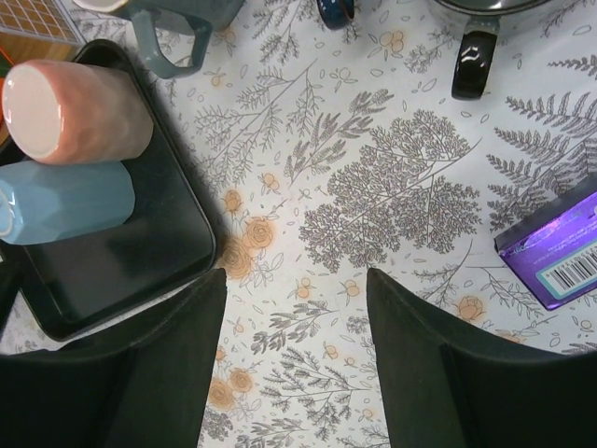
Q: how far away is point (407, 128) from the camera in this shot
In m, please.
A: 0.266 m
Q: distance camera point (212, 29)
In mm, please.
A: 275 mm
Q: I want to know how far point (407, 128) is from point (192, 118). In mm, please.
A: 193 mm
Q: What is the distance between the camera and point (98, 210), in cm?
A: 35.7 cm
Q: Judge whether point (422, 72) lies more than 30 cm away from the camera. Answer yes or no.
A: no
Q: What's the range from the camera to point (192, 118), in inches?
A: 13.3 in
